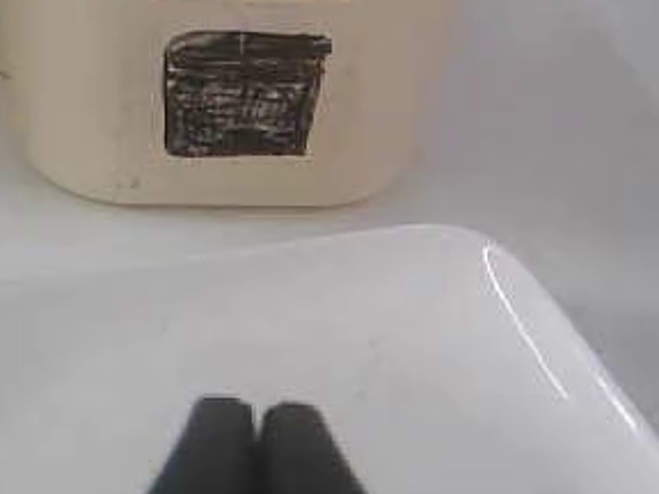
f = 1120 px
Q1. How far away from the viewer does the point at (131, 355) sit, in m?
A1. ~0.364 m

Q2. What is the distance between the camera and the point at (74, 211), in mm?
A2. ~424 mm

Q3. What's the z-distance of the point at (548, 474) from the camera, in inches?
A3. ~13.8 in

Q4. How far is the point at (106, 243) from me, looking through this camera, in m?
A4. ~0.411 m

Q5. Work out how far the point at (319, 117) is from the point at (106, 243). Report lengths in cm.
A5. ~9.1 cm

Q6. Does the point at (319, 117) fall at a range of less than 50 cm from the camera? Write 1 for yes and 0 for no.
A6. 1

